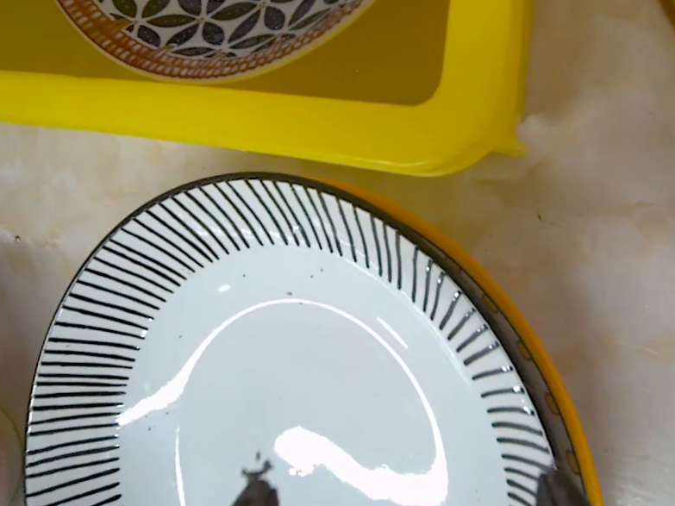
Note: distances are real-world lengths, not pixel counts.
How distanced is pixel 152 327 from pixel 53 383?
1.52 inches

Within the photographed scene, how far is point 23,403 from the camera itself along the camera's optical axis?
326 millimetres

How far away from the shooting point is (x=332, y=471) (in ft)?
0.779

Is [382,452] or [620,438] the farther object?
[382,452]

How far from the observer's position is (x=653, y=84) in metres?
0.170

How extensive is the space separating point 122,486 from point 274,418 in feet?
0.215

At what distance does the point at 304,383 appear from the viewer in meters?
0.239

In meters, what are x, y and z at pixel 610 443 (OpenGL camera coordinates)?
(0.089, -0.057, -0.188)

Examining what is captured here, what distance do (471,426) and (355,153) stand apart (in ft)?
0.416

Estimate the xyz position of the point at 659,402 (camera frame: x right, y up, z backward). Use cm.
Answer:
(10.2, -4.4, -18.0)

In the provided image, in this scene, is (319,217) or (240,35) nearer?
(319,217)

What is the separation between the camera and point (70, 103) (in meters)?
0.156

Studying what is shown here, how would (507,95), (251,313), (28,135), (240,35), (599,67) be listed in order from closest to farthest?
1. (507,95)
2. (599,67)
3. (240,35)
4. (251,313)
5. (28,135)

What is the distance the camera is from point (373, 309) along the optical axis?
218mm

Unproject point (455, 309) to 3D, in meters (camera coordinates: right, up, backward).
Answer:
(0.035, -0.015, -0.172)

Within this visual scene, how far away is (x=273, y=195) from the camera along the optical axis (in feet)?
0.628

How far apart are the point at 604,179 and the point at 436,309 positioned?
0.224ft

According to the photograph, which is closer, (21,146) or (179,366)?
(179,366)

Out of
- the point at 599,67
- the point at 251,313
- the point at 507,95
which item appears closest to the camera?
the point at 507,95

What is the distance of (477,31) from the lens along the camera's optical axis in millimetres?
103

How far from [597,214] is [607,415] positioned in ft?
0.201

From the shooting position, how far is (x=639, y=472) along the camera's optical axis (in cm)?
18.5

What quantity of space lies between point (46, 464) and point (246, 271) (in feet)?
0.336
